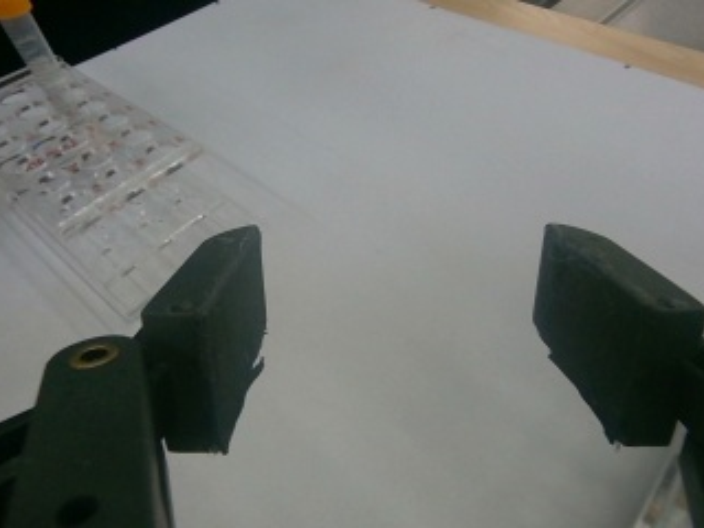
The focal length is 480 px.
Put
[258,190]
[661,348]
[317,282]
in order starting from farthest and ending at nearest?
[258,190], [317,282], [661,348]

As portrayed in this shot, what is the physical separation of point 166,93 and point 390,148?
21.0 cm

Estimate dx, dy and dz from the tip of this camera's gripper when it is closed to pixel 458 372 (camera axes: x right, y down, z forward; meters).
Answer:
(0.040, 0.047, 0.120)

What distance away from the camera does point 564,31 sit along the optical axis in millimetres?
464

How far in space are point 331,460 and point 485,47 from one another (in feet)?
1.23

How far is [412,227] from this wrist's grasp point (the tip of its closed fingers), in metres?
0.19

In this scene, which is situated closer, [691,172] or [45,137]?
[45,137]

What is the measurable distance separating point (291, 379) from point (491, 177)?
0.19 m

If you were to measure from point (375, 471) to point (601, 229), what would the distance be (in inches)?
7.61

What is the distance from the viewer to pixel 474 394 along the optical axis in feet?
0.74

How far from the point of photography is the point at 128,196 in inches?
8.99

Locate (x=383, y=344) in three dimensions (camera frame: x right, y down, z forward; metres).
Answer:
(0.017, 0.041, 0.246)

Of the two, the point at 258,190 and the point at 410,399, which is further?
the point at 258,190

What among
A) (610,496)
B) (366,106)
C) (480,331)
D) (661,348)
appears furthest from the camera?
(366,106)

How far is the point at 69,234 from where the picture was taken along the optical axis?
21.5 cm

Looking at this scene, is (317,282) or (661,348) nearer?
(661,348)

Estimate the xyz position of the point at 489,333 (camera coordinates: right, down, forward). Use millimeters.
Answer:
(71, 36, 244)

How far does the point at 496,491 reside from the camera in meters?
0.20

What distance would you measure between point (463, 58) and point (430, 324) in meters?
0.28

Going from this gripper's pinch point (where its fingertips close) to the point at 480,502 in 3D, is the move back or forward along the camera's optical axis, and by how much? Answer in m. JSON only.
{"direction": "forward", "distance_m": 0.083}

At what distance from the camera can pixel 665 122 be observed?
0.34m

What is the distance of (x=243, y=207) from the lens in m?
0.32

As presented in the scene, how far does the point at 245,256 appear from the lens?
90mm

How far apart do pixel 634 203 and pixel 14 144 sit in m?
0.36

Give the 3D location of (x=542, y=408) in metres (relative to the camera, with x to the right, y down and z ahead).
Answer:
(0.088, 0.067, 0.218)

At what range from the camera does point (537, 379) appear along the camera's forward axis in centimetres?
22.6

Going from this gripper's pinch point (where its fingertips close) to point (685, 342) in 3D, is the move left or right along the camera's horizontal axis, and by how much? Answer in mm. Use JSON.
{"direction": "right", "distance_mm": 38}
